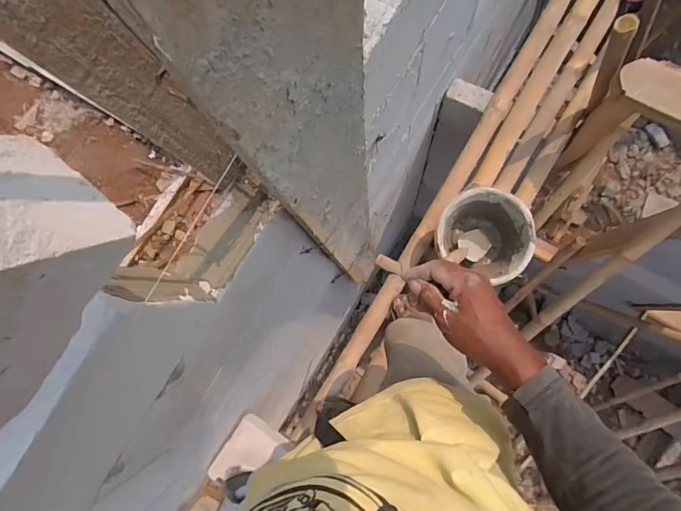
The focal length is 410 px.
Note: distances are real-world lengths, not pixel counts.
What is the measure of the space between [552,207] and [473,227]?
401 mm

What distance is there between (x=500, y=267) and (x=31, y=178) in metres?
1.132

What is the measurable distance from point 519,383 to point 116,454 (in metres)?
0.484

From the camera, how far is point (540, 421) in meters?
0.354

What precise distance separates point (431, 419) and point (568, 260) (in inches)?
88.92

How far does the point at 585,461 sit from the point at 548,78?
1359 millimetres

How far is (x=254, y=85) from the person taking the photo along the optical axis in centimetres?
27.1

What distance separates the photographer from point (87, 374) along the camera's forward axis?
340 mm

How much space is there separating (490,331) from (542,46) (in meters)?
1.357

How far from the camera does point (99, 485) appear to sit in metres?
0.510

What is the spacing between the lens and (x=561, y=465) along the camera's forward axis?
0.339 metres

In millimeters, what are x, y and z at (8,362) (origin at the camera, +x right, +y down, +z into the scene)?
(-150, 48, 184)

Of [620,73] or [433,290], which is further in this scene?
[620,73]

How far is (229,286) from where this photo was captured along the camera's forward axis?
0.540 meters

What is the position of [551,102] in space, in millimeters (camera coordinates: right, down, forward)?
(687, -496, 1322)

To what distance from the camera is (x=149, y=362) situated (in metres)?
0.446

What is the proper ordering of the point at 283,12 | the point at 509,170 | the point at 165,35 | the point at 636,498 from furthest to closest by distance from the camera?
the point at 509,170 > the point at 636,498 > the point at 283,12 > the point at 165,35

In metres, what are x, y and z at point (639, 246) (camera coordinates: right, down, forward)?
(1.038, -0.031, 1.411)

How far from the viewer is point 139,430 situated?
0.543 meters

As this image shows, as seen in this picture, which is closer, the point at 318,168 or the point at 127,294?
the point at 127,294

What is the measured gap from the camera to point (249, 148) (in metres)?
0.318

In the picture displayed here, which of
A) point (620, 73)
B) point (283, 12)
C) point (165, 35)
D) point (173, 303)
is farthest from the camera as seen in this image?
point (620, 73)

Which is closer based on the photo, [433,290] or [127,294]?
[127,294]
